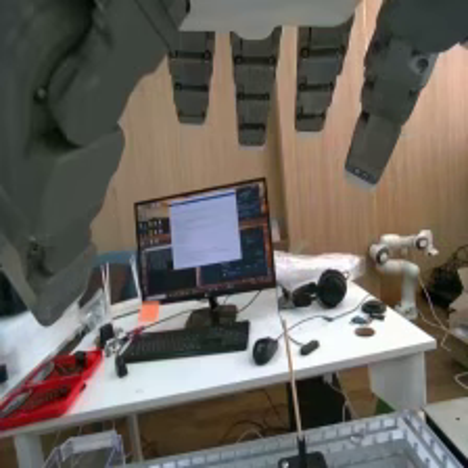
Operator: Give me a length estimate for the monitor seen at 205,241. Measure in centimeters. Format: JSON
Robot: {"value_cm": 52.5}
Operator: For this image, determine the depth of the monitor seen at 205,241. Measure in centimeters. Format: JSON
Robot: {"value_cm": 112.2}
